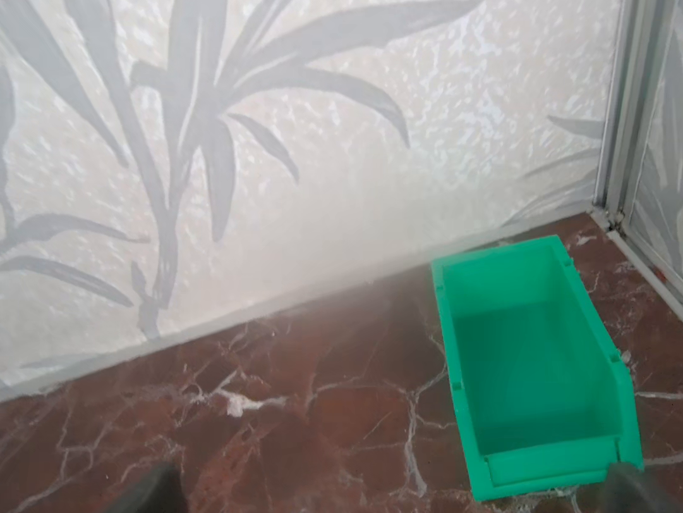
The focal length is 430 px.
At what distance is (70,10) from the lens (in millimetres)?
349

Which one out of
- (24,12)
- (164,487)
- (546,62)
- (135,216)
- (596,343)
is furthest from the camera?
(135,216)

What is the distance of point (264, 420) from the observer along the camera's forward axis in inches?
17.16

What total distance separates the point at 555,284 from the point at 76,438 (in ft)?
1.673

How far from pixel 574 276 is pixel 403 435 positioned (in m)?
0.198

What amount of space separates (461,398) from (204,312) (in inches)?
14.44

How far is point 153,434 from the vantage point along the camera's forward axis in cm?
46.5

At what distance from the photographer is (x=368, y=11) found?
365 millimetres

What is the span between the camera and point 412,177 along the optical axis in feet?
1.566

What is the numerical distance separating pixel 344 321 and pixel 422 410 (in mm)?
133

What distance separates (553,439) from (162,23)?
453 millimetres

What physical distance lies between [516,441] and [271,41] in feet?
1.258

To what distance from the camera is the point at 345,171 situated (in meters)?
0.464

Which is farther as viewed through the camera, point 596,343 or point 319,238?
point 319,238

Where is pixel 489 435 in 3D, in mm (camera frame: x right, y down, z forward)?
(127, 143, 359)

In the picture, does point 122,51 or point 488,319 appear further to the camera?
point 488,319

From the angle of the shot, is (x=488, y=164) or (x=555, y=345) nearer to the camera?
(x=555, y=345)

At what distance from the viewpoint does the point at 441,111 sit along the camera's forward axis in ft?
1.414

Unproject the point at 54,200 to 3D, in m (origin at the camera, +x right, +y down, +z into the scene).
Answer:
(-0.278, -0.053, 0.452)

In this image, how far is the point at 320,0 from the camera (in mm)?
358

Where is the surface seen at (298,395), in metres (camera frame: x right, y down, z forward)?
(-0.040, 0.129, 0.442)

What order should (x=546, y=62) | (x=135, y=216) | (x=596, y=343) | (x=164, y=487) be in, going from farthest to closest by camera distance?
(x=135, y=216) → (x=546, y=62) → (x=596, y=343) → (x=164, y=487)

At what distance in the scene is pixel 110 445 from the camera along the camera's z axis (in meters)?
0.472
